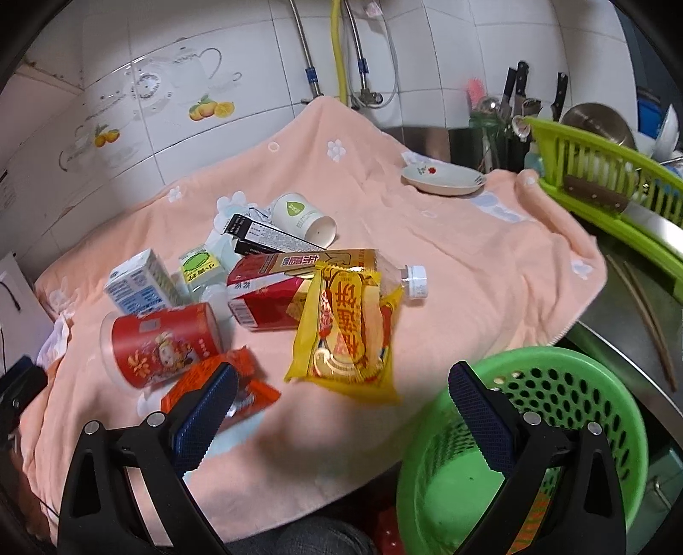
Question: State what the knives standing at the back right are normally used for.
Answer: They are normally used for cutting food.

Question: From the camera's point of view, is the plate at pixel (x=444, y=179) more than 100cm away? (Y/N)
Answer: N

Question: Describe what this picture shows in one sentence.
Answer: A gripper's two jaws face a pile of packaged goods and containers on a pink cloth in a tiled kitchen, with a green basket at the lower right and a plate further back.

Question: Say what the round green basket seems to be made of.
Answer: It seems to be made of plastic.

